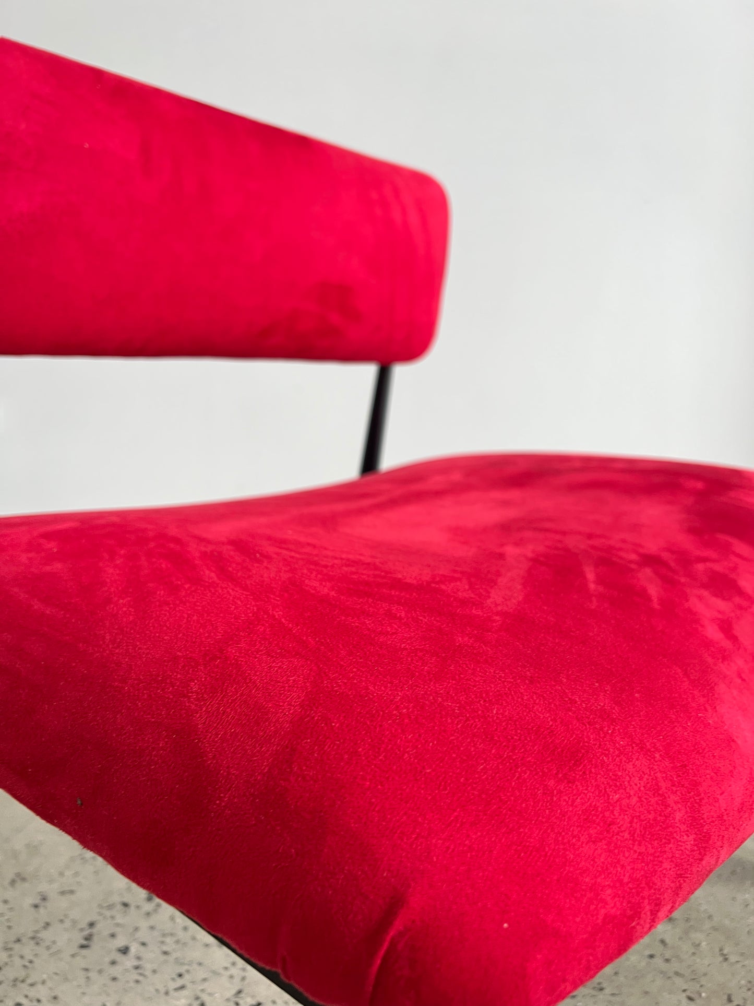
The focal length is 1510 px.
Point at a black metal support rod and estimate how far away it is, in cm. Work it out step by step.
Pixel: (377, 422)
Edges: (367, 474), (385, 365)
Apparent size = √((385 - 367)² + (474 - 365)²) = 110 px
True size ≈ 10.0 cm
Distance from the camera = focal length × true size / apparent size = 1510 × 10.0 / 110 = 137.3 cm
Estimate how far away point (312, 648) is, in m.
0.823
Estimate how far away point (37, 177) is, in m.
1.049
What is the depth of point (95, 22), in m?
1.805
